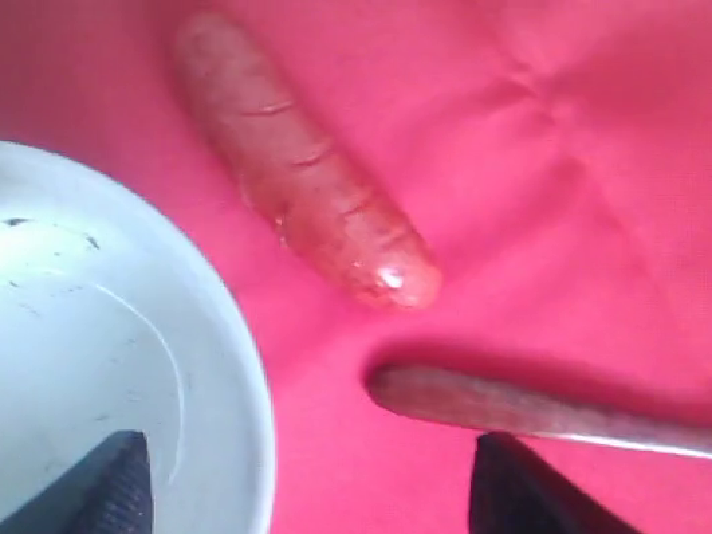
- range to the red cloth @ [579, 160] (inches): 7.7
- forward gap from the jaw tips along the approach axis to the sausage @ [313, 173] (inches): 2.8
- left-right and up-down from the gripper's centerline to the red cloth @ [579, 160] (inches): right: 3.1 / up: 1.7
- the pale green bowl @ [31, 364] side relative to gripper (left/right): left
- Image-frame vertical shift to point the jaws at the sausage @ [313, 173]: up
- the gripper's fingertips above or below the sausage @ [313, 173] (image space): below
